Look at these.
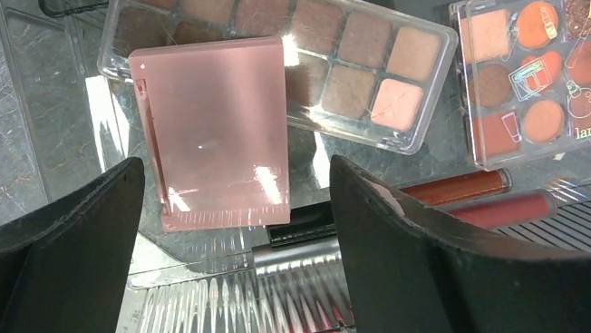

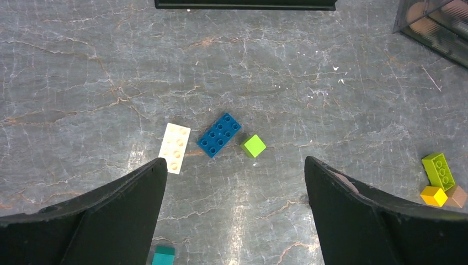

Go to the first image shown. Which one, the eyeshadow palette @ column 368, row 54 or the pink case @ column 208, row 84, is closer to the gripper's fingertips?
The pink case.
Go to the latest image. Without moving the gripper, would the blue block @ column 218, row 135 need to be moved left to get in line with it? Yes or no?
No.
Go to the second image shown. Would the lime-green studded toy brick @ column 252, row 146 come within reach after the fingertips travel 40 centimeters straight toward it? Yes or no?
Yes.
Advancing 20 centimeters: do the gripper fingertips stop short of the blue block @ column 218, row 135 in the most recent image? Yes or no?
No.
